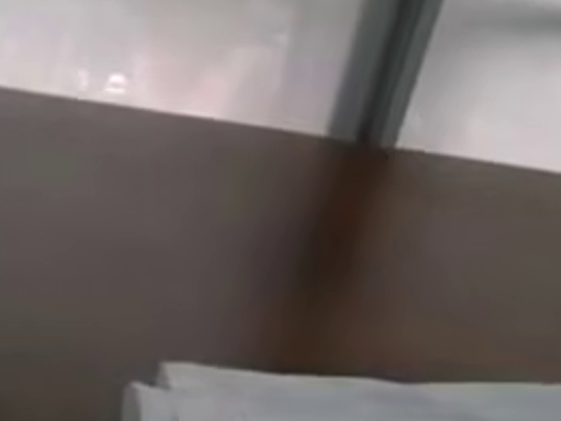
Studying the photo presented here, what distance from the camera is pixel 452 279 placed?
50.3 cm

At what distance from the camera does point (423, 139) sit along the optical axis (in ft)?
3.189

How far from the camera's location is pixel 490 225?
60.2cm

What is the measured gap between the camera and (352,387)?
1.169 ft

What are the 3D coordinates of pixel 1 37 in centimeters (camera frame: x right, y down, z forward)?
(-31.0, -19.0, 78.2)

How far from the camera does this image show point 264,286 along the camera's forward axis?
0.441 m

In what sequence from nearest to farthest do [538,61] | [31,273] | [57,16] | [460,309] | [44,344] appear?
1. [44,344]
2. [31,273]
3. [460,309]
4. [57,16]
5. [538,61]

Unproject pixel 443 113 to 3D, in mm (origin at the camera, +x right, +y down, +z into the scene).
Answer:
(208, -123, 958)

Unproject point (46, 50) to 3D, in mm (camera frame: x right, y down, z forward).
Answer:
(-265, -179, 800)

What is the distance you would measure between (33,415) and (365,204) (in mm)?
348

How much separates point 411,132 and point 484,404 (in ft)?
2.075

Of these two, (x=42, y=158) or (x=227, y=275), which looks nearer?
(x=227, y=275)

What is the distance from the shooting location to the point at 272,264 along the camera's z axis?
0.469 meters

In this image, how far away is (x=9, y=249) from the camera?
0.410m

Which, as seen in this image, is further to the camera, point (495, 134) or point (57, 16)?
point (495, 134)

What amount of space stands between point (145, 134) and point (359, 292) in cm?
25.1

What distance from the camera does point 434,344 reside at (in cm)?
42.6

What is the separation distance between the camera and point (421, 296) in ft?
1.553

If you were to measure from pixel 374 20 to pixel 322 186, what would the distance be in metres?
0.357

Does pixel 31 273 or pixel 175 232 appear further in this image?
pixel 175 232

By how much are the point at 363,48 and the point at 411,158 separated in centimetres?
24.3

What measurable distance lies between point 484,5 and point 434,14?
0.240 feet

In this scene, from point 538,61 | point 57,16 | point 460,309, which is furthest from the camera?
point 538,61
